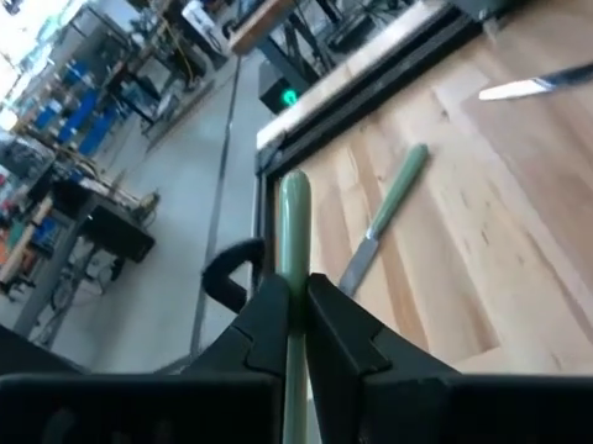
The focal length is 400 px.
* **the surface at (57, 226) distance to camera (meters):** 3.50
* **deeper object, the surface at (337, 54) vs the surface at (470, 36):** surface at (337, 54)
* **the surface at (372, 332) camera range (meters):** 0.07
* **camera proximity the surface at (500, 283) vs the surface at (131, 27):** surface at (500, 283)
